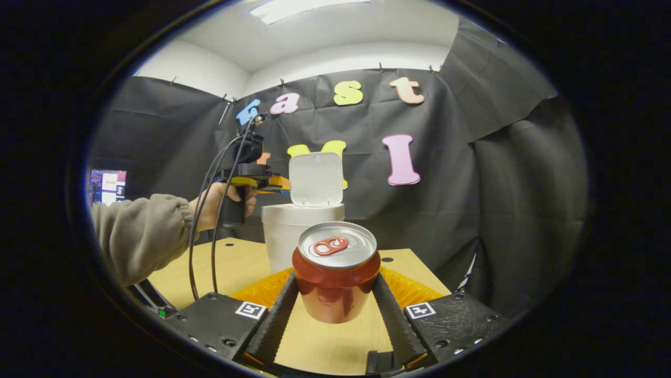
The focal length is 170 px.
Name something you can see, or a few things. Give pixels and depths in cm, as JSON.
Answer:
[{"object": "wooden desktop", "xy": [236, 260], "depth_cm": 61.9}, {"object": "red pop can", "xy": [336, 278], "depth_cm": 9.5}]

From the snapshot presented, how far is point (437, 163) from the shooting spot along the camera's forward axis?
74.1cm

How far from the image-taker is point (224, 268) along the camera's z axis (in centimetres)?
50.8

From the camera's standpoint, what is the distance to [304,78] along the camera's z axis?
101.5 cm

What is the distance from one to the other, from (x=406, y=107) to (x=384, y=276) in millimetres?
1014

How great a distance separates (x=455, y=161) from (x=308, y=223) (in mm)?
816

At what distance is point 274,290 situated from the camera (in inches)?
3.61

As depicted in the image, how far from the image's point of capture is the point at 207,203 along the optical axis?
0.763ft

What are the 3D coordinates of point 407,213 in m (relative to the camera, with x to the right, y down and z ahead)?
(0.355, 0.111, 0.785)

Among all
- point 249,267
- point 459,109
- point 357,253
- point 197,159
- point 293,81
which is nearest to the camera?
point 357,253

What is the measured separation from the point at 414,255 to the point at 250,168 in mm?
755

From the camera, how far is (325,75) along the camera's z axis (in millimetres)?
968

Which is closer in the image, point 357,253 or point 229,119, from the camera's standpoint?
point 357,253

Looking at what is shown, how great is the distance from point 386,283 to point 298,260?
2.68 inches

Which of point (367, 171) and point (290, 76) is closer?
point (367, 171)

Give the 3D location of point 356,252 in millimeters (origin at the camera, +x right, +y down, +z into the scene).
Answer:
(13, 44, 106)

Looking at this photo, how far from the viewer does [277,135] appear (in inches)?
39.52

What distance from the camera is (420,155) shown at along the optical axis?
0.76 m
